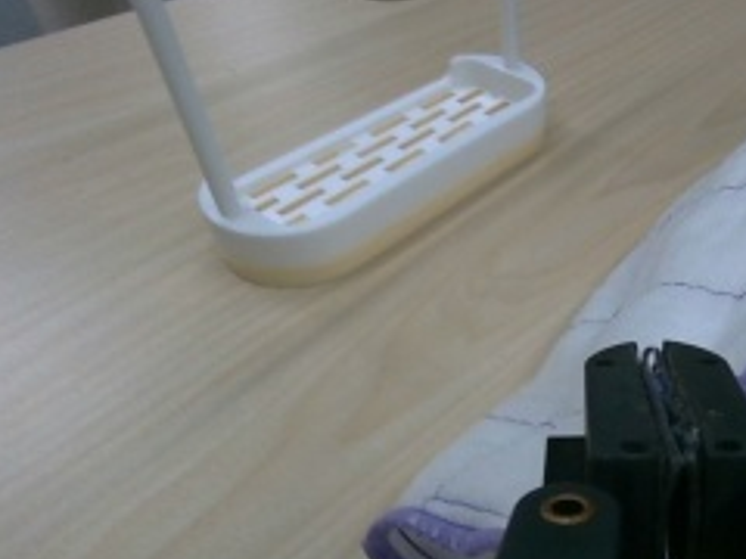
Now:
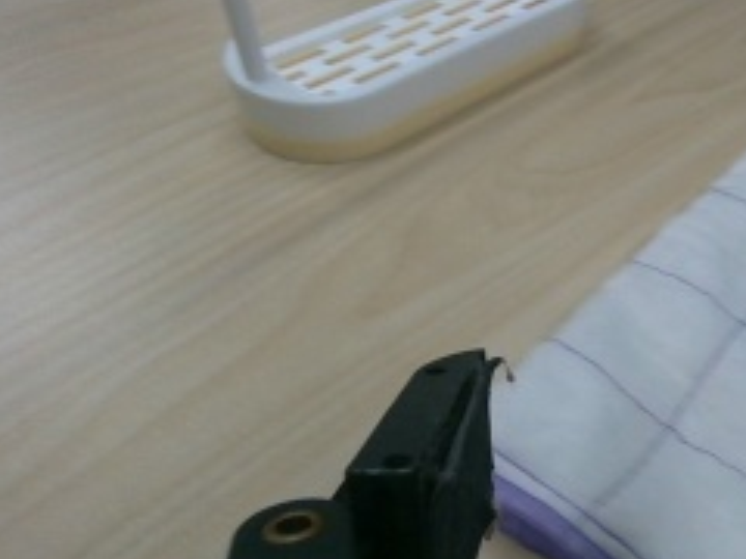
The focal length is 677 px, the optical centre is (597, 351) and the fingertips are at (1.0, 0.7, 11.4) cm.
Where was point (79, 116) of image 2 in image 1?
[60, 260]
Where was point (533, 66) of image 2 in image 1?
[498, 170]
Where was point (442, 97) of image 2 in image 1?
[412, 212]
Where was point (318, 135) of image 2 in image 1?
[292, 262]
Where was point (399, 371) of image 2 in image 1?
[381, 498]
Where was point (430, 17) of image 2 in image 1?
[397, 131]
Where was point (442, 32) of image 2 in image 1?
[409, 146]
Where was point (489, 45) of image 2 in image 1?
[454, 155]
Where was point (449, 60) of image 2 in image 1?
[415, 176]
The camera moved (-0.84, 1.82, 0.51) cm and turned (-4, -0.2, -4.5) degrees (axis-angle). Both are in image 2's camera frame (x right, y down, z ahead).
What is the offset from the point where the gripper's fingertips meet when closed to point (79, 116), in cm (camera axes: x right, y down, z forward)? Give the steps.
Same point in image 1: (60, 260)
Lens distortion: small
Corrected for the turn = (60, 260) rotated by (4, 0.2, 4.5) degrees = (67, 169)
Shift in y = 169 − 116 = 53 px
Pixels from centre = 169 − 351 = -182 px
Depth = (focal length × move down − pixels from centre × move ahead) / shift = (677 × 1.82 − (-182) × 0.51) / 53 = (1232.14 − (-92.82)) / 53 = 1324.96 / 53 = 25.0 cm
Right of the camera ≈ -19.4 cm
Down from the camera ≈ -8.8 cm
Offset = (right, down, depth) − fingertips = (-19.4, -8.8, 25.0) − (1.0, 0.7, 11.4) = (-20.4, -9.5, 13.6) cm
Would the fingertips close on that exact spot? no
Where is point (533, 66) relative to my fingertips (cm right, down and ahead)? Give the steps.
Same point in image 1: (498, 170)
Lens distortion: small
Corrected for the turn = (498, 170) rotated by (4, 0.2, 4.5) degrees = (515, 111)
Shift in y = 111 − 66 = 45 px
Pixels from centre = 111 − 351 = -240 px
Depth = (focal length × move down − pixels from centre × move ahead) / shift = (677 × 1.82 − (-240) × 0.51) / 45 = (1232.14 − (-122.4)) / 45 = 1354.54 / 45 = 30.1 cm
Right of the camera = (x − centre x) × depth / focal length = (533 − 597) × 30.1 / 677 = -2.8 cm
Down from the camera = (y − centre y) × depth / focal length = (66 − 351) × 30.1 / 677 = -12.7 cm
Offset = (right, down, depth) − fingertips = (-2.8, -12.7, 30.1) − (1.0, 0.7, 11.4) = (-3.8, -13.4, 18.7) cm
Would the fingertips close on that exact spot? no
